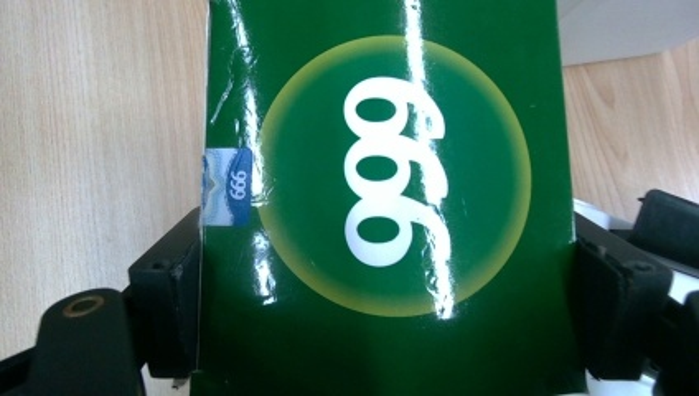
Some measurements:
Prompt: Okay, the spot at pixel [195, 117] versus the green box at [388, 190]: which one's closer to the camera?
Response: the green box at [388, 190]

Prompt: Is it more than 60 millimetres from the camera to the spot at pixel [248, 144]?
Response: yes

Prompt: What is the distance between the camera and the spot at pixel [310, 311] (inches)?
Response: About 2.9 inches from the camera.

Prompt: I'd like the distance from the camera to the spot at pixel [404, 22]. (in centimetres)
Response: About 7.8 centimetres.

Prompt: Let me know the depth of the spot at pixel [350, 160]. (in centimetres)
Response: The camera is 7.6 centimetres from the spot at pixel [350, 160].

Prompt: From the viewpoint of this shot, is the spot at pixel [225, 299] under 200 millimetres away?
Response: yes

